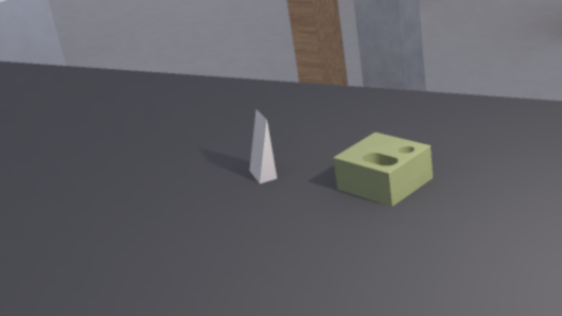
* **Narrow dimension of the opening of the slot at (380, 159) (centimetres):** 2.5 centimeters
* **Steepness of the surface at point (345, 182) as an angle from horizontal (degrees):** 90°
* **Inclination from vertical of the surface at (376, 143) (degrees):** 90°
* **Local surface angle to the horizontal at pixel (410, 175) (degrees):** 90°
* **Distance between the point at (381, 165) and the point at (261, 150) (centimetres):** 17.4 centimeters
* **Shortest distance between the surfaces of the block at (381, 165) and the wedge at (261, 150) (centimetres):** 9.3 centimeters
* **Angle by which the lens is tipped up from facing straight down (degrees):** 65°
